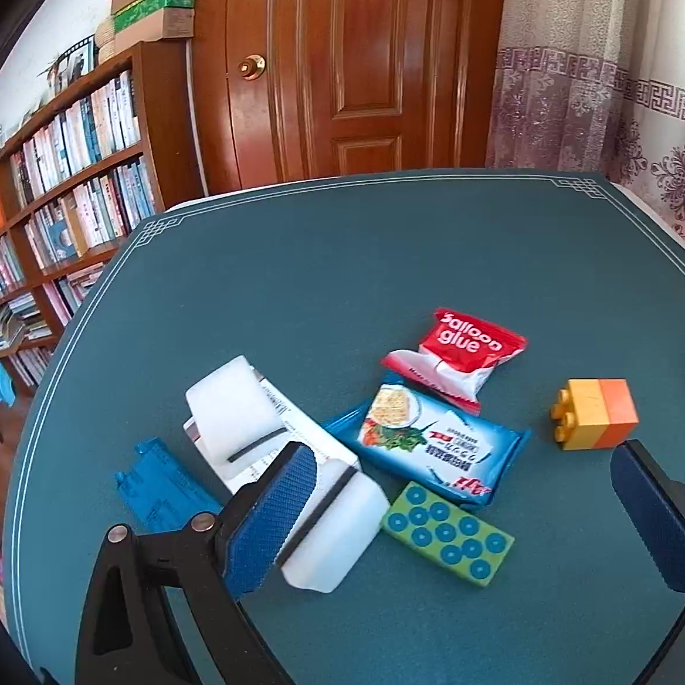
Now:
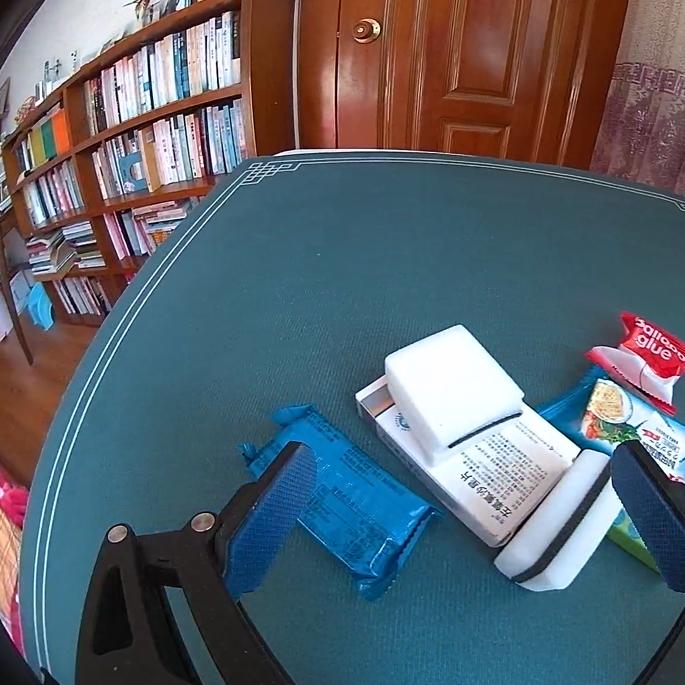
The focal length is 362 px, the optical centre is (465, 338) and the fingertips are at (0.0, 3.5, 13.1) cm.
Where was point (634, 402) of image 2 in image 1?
[425, 403]
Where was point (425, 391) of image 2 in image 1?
[207, 416]
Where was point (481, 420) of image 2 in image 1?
[248, 436]
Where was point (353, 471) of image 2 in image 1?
[177, 486]
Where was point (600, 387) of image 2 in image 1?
[384, 393]
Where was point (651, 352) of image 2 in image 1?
[456, 347]
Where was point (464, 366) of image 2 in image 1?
[237, 392]
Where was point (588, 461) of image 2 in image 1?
[328, 469]
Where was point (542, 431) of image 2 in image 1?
[321, 443]
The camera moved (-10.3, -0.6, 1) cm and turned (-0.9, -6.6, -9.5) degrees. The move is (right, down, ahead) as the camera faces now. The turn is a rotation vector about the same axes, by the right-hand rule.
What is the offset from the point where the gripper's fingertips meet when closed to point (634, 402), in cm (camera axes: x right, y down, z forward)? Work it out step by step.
Match in image 1: (425, 403)
Lens distortion: too large to triangulate
Depth by eye: about 19.0 cm
Right of the camera: about 9.7 cm
Down from the camera: about 3.7 cm
Offset = (right, down, depth) - fingertips = (9.7, 3.7, 19.0) - (0.0, 3.5, 13.1) = (9.7, 0.2, 5.9) cm
Between the fingers? no
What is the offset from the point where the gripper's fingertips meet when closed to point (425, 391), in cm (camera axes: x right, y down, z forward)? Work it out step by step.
Match in image 1: (207, 416)
Lens distortion: too large to triangulate
Depth by eye: about 15.2 cm
Right of the camera = (x - centre x) * depth / focal length = (425 - 465) * 15.2 / 362 = -1.7 cm
Down from the camera = (y - centre y) * depth / focal length = (391 - 338) * 15.2 / 362 = 2.2 cm
Offset = (right, down, depth) - fingertips = (-1.7, 2.2, 15.2) - (0.0, 3.5, 13.1) = (-1.7, -1.3, 2.1) cm
Between the fingers? no
